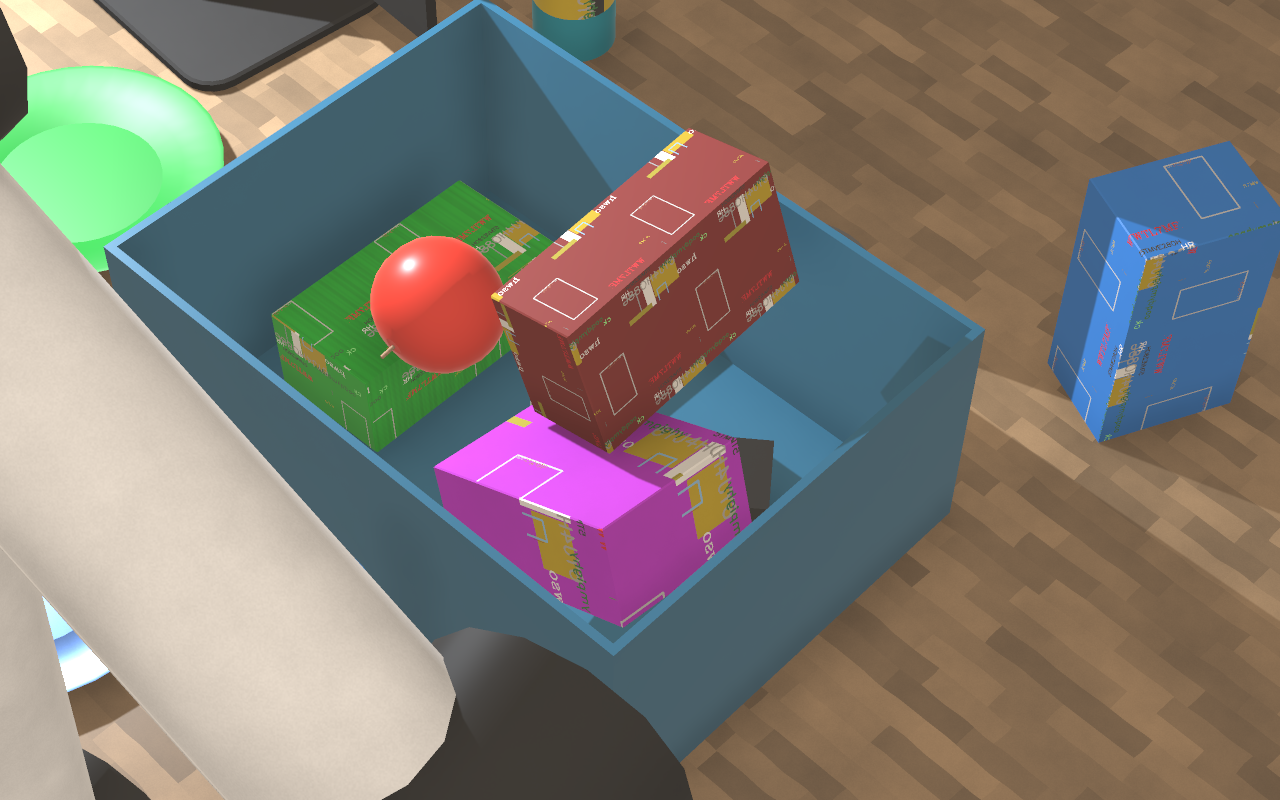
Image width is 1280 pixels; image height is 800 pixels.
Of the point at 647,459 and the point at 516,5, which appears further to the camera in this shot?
the point at 516,5

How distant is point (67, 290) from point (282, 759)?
0.14 metres

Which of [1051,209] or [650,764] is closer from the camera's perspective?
[650,764]

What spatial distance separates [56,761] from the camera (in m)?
0.96

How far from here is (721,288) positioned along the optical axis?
52.78 inches

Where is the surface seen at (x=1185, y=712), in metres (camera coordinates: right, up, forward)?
(0.313, -0.179, 1.383)

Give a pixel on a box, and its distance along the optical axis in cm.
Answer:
(648, 288), 129.6 cm

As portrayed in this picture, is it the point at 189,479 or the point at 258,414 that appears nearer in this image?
the point at 189,479

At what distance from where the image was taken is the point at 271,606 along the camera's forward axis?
2.173 ft

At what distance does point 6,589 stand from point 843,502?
0.57 metres

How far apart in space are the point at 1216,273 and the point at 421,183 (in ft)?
1.67

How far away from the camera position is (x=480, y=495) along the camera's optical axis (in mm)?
1328

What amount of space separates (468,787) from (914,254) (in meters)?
1.00

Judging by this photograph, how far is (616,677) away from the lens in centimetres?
121.6

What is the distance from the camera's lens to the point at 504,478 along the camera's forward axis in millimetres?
1323

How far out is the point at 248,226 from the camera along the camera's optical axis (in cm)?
145.2

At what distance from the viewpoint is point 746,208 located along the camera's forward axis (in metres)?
1.33

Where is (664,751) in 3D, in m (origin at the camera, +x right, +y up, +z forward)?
(0.007, -0.100, 0.687)
